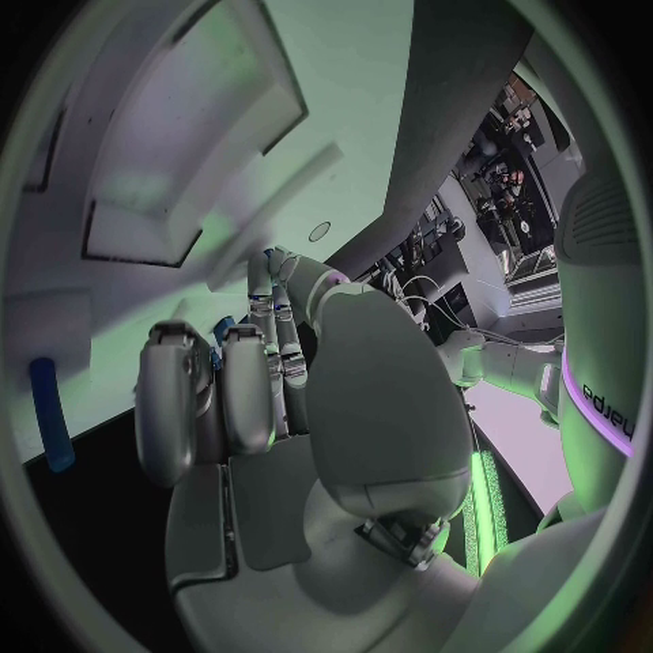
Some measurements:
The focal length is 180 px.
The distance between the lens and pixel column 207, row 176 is 4.6cm.
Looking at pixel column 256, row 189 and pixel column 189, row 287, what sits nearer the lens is pixel column 256, row 189.
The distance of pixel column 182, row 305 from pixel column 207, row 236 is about 5.4cm.
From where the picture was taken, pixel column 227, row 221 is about 8.2cm away.
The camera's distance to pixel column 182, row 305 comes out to 10.8cm.
